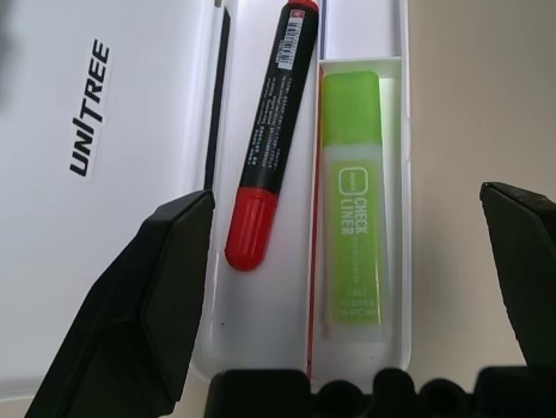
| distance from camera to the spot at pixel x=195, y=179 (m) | 0.205 |
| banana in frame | no |
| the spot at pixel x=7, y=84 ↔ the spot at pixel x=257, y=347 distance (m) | 0.128 |
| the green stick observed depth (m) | 0.190 |
